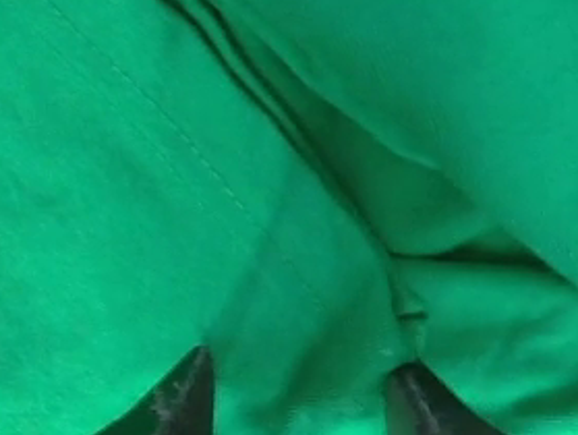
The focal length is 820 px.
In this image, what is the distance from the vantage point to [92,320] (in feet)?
0.478

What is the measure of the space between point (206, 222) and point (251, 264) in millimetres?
10

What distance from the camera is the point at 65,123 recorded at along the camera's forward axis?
0.132m

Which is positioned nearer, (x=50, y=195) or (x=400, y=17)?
(x=400, y=17)

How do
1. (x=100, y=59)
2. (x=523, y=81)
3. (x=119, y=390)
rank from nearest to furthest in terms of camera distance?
(x=523, y=81) → (x=100, y=59) → (x=119, y=390)

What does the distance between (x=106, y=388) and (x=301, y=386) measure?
1.45 inches

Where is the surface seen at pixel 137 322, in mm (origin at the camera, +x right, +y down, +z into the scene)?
(-27, 19, 145)

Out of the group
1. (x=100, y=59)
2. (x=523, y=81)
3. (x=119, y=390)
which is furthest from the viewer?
(x=119, y=390)

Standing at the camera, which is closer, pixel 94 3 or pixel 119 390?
pixel 94 3

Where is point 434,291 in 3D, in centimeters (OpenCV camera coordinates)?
(2.5, 1.3, 13.6)

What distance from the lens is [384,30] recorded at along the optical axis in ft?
0.359

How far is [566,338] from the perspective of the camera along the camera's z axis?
13.4 centimetres

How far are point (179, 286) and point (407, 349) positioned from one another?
4.1 cm

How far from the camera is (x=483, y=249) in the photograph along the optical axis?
0.441 ft

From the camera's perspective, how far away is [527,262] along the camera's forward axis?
135 mm

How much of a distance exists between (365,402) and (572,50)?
0.071 m

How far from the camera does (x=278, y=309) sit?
0.140 m

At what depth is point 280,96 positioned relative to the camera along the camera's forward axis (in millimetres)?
130

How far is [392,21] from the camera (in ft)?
0.356

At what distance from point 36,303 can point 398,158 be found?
69 mm

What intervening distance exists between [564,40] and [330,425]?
0.080 m

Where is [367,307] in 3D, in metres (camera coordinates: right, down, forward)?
(0.013, 0.015, 0.137)

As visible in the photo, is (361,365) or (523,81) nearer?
(523,81)
